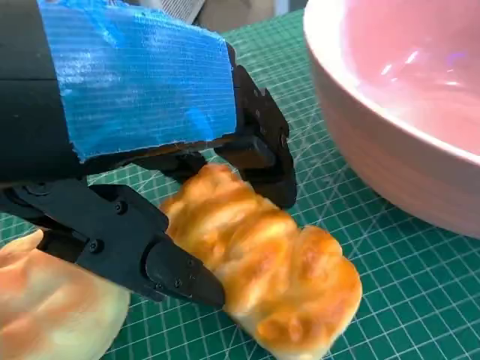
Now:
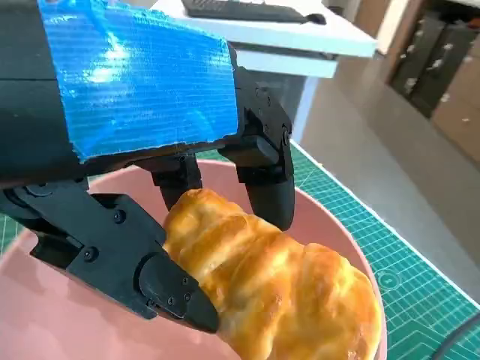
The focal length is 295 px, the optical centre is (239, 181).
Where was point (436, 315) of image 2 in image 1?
out of view
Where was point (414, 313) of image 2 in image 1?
out of view
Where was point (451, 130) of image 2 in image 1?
out of view
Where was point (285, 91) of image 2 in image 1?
out of view
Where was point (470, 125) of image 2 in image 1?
out of view
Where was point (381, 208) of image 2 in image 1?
out of view
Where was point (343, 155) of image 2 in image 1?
out of view
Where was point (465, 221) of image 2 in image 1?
out of view
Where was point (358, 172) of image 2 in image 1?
out of view
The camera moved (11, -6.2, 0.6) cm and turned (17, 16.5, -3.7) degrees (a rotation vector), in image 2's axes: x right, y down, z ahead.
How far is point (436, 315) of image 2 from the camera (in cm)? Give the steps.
Same point in image 1: out of view, so can't triangulate
Estimated depth ≈ 25.6 cm
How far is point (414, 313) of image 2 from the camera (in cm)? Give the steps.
Same point in image 1: out of view, so can't triangulate
Estimated depth ≈ 25.5 cm
